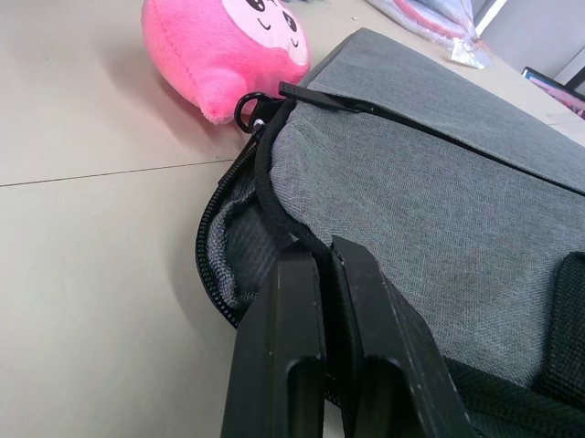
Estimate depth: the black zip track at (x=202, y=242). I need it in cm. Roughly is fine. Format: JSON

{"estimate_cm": 11}

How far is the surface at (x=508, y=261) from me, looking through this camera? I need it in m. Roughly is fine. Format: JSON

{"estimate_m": 0.12}

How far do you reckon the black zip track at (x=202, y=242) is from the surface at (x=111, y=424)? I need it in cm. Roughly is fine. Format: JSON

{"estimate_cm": 5}

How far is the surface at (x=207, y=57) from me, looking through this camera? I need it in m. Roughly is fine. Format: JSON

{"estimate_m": 0.17}

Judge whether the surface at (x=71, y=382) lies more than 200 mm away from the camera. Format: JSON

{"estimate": false}

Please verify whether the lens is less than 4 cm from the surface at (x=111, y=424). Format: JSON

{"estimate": false}

